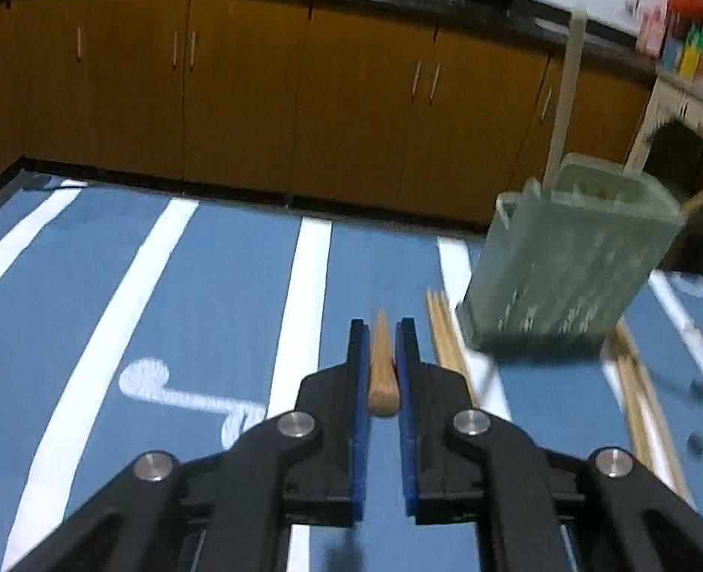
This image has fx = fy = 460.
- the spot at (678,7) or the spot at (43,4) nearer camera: The spot at (43,4)
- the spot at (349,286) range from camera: 37.7 cm
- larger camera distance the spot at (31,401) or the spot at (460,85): The spot at (460,85)
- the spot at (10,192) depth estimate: 139.6 cm
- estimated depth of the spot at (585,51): 118.7 cm
